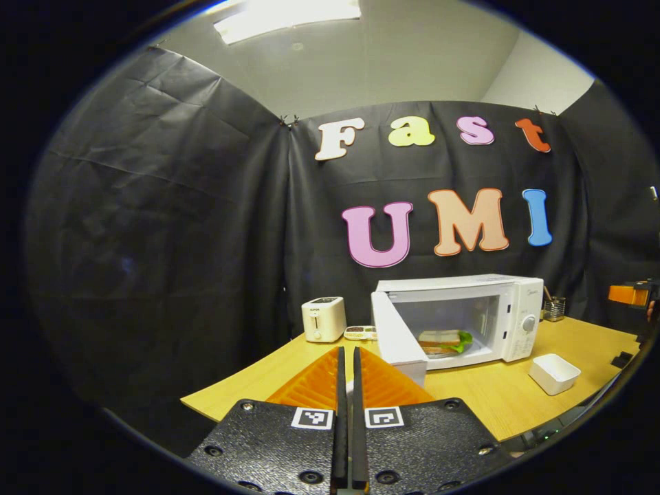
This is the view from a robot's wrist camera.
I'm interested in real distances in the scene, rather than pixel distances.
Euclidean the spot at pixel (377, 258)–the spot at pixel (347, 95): 1.219 m
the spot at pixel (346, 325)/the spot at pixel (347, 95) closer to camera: the spot at pixel (346, 325)
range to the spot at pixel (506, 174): 0.713 m
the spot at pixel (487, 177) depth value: 0.747 m
